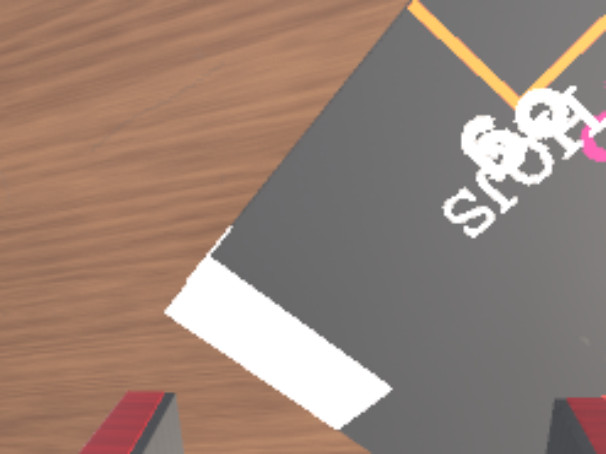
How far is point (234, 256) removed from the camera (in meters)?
0.117

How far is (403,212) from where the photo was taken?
0.103m

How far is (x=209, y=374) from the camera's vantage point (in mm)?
156

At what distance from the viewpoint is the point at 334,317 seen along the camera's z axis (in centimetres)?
11.9

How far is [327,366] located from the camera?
4.95 inches

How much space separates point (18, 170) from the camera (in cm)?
13.7
